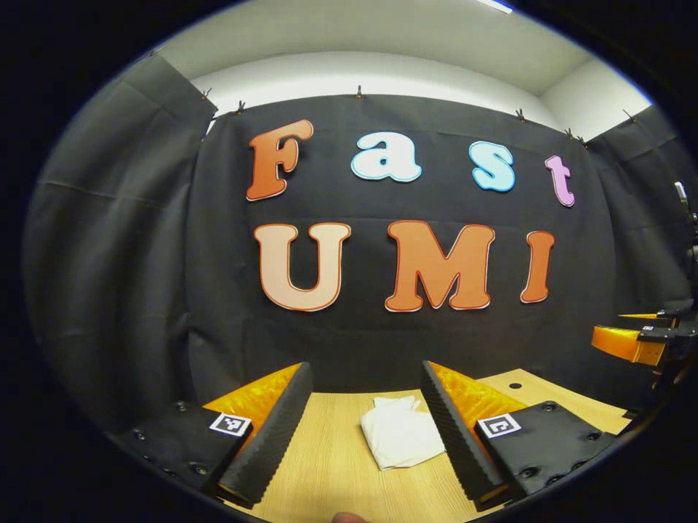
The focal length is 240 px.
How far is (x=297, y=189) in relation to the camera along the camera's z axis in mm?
699

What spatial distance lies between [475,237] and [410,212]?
23.9 cm

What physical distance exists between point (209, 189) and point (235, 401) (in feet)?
2.806

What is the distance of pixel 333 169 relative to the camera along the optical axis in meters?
0.695

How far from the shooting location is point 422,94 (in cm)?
66.3

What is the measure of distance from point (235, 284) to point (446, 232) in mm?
724

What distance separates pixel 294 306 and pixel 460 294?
536 millimetres

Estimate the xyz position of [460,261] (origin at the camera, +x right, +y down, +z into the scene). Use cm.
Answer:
(35.6, 0.0, 68.2)

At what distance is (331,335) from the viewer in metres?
0.734

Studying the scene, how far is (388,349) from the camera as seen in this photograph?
735 mm

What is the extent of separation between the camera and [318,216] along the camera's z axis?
701 mm

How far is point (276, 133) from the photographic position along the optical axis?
0.701 meters

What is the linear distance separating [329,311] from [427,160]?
2.171 feet

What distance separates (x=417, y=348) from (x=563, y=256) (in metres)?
0.768

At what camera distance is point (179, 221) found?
0.672 m

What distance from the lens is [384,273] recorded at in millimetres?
715

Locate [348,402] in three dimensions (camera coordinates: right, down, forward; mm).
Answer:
(-12, 564, 685)

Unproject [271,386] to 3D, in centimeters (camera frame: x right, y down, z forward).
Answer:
(-4.2, 7.4, 10.1)
